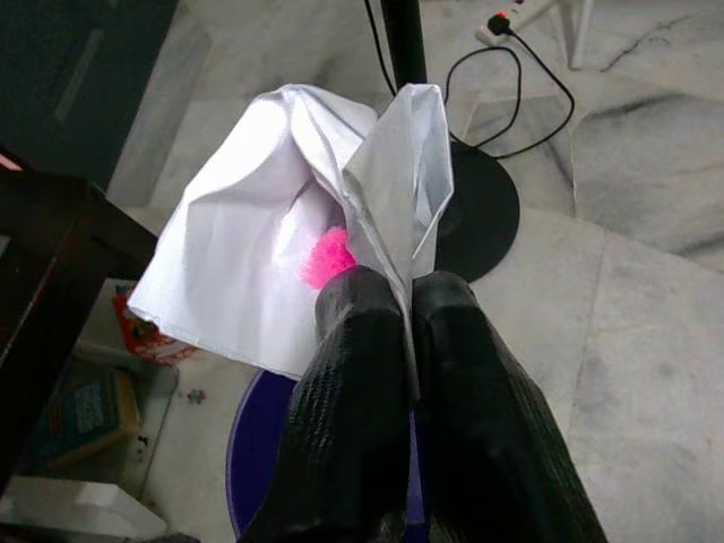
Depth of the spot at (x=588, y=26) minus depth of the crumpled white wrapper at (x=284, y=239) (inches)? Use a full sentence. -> Behind the crumpled white wrapper at (x=284, y=239), at a greater camera distance, sits the spot at (x=588, y=26), by 29.7 inches.
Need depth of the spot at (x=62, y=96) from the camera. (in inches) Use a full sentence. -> The depth of the spot at (x=62, y=96) is 35.0 inches.
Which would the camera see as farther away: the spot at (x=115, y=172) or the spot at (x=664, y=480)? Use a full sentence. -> Of the spot at (x=115, y=172) and the spot at (x=664, y=480), the more distant from the viewpoint is the spot at (x=115, y=172).
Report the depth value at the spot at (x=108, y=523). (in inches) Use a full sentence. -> The spot at (x=108, y=523) appears at a camera distance of 24.3 inches.
